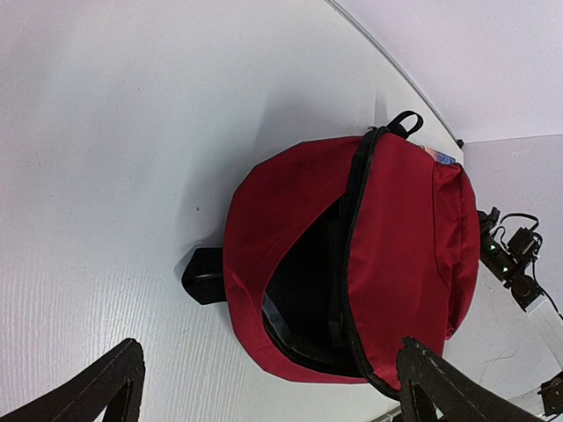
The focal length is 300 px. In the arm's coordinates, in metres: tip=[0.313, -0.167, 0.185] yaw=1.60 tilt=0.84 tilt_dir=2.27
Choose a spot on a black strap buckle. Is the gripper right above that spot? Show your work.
Black strap buckle: at (204, 275)
Going straight down, the gripper lands at: (133, 273)
Gap right in the image ≈ 0.060 m
Gap up in the image ≈ -0.004 m
Image right, in the arm's axes = (cos(yaw), sin(yaw)) = (cos(1.60), sin(1.60)) = (-0.029, 1.000)
Image up, in the arm's axes = (-sin(yaw), cos(yaw)) = (-1.000, -0.029)
Move = gap right * image right + gap up * image up = 0.060 * (-0.029, 1.000) + (-0.004) * (-1.000, -0.029) = (0.002, 0.060) m
Target = tip + move = (0.313, -0.167) + (0.002, 0.060) = (0.315, -0.107) m
Distance to move = sqrt(0.002^2 + 0.060^2) = 0.060 m
Lined up (within 0.02 m)? 0.060 >= 0.02, so no
